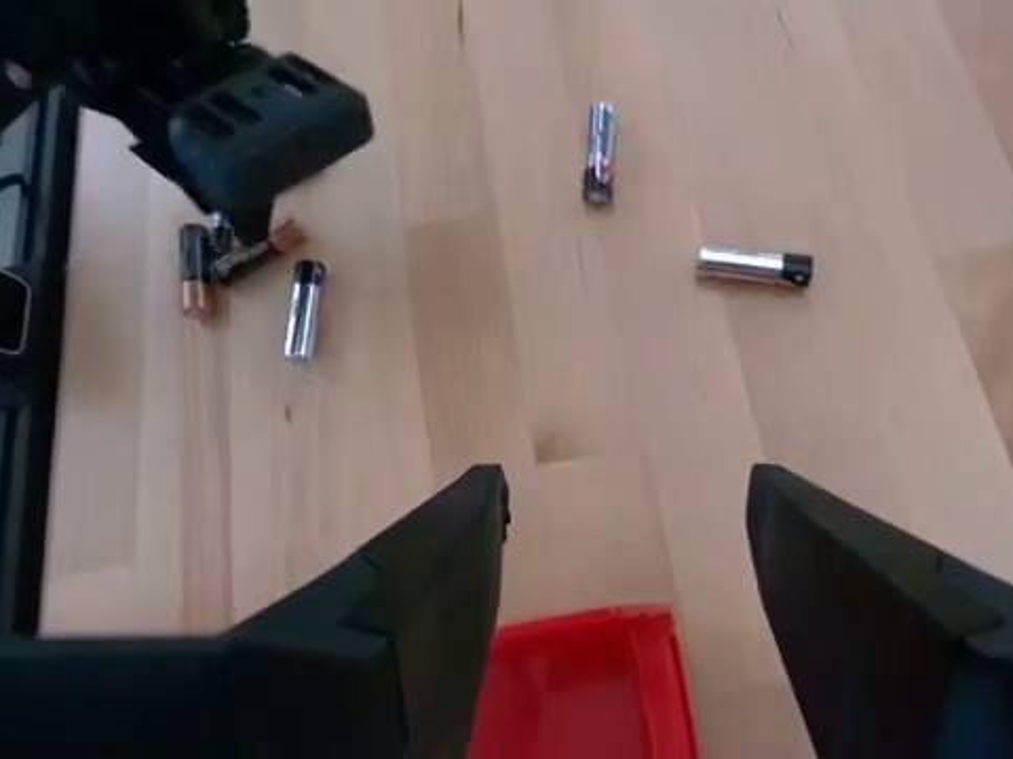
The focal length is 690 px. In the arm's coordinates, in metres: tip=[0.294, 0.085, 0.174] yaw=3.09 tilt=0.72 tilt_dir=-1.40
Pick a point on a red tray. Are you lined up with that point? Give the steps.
Red tray: pixel (583, 688)
Spot straight below the gripper: (680, 567)
Gap right in the image ≈ -0.039 m
Gap up in the image ≈ -0.045 m
Image right, in the arm's axes = (cos(yaw), sin(yaw)) = (cos(3.09), sin(3.09)) = (-0.999, 0.052)
Image up, in the arm's axes = (-sin(yaw), cos(yaw)) = (-0.052, -0.999)
Move = gap right * image right + gap up * image up = -0.039 * (-0.999, 0.052) + (-0.045) * (-0.052, -0.999) = (0.041, 0.043) m
Goal = tip + move = (0.294, 0.085) + (0.041, 0.043) = (0.335, 0.128) m
Length of the move = sqrt(0.041^2 + 0.043^2) = 0.059 m
Lined up (within 0.02 m)? 0.059 >= 0.02, so no
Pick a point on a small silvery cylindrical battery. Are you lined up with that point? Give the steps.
Small silvery cylindrical battery: pixel (311, 273)
Spot straight below the gripper: (680, 567)
Gap right in the image ≈ -0.166 m
Gap up in the image ≈ 0.136 m
Image right, in the arm's axes = (cos(yaw), sin(yaw)) = (cos(3.09), sin(3.09)) = (-0.999, 0.052)
Image up, in the arm's axes = (-sin(yaw), cos(yaw)) = (-0.052, -0.999)
Move = gap right * image right + gap up * image up = -0.166 * (-0.999, 0.052) + 0.136 * (-0.052, -0.999) = (0.159, -0.144) m
Goal = tip + move = (0.294, 0.085) + (0.159, -0.144) = (0.453, -0.059) m
Length of the move = sqrt(0.159^2 + (-0.144)^2) = 0.215 m
Lined up (within 0.02 m)? 0.215 >= 0.02, so no
